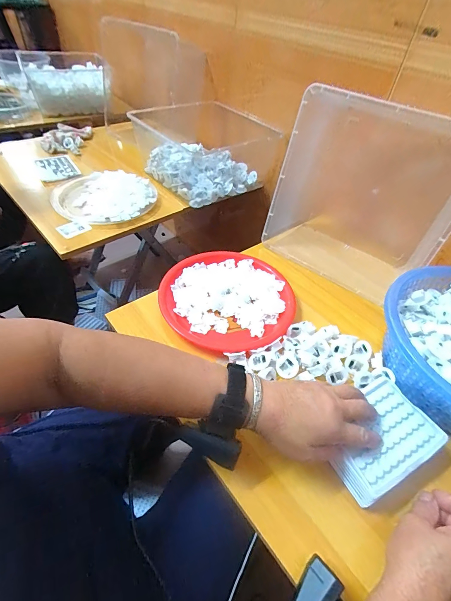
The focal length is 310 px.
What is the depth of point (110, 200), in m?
0.714
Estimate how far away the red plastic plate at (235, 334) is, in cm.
53.8
